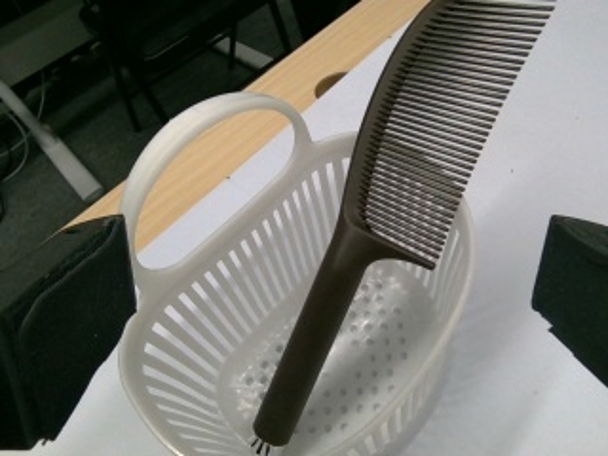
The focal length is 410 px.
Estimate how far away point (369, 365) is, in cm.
21.0
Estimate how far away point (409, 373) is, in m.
0.206
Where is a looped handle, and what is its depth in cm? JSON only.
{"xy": [227, 105], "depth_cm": 13.5}
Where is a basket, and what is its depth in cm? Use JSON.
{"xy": [209, 325], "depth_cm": 19.1}
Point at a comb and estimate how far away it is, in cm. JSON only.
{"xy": [464, 46], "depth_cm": 14.0}
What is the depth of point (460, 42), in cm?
14.0
